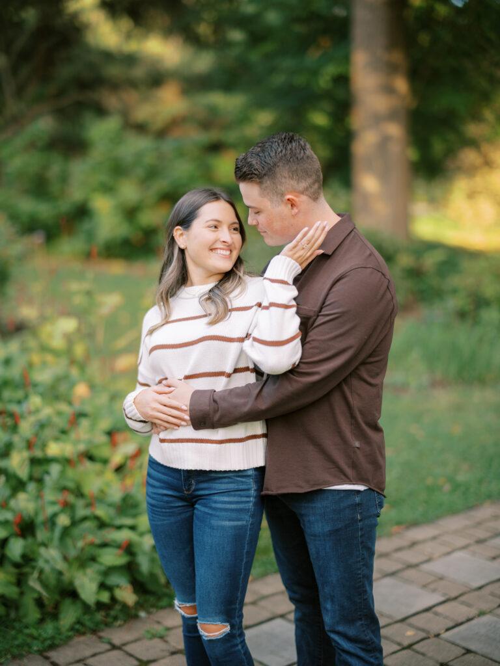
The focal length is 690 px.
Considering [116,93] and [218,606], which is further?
[116,93]

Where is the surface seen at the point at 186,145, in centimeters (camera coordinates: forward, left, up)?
(1658, 154, 454)

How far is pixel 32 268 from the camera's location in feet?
31.0

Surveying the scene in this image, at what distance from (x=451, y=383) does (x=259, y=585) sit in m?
4.42

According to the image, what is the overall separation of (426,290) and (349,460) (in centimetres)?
811

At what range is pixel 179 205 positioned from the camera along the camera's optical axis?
2.33 m

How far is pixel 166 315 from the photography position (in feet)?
7.39

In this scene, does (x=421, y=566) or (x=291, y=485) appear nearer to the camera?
(x=291, y=485)

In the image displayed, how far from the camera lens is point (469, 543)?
3.99 metres

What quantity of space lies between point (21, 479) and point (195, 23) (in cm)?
1169

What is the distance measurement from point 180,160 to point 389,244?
26.4 feet

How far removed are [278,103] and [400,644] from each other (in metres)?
11.9

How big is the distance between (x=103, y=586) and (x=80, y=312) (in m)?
2.13

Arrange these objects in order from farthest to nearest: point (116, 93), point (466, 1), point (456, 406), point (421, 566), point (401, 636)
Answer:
point (116, 93), point (466, 1), point (456, 406), point (421, 566), point (401, 636)

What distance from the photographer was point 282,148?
206 centimetres

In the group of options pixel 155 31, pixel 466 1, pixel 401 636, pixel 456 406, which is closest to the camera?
pixel 401 636

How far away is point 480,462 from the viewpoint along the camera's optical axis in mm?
5238

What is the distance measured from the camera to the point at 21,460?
320 cm

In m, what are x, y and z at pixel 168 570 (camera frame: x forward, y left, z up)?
(2.27, 0.27, -0.79)

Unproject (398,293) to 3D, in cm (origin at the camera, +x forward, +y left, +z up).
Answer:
(952, -207, 56)

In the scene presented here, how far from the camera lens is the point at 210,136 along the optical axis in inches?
679

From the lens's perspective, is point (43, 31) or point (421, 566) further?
point (43, 31)

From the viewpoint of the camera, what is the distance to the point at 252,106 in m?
14.0
